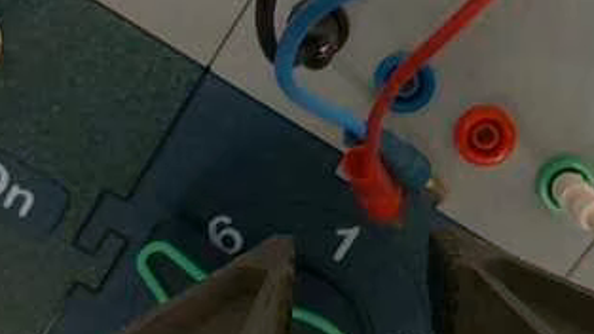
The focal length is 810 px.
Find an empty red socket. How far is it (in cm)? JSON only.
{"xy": [488, 133], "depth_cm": 18.4}
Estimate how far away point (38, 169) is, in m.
0.19
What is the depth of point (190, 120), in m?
0.18
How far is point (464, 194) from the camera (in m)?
0.19
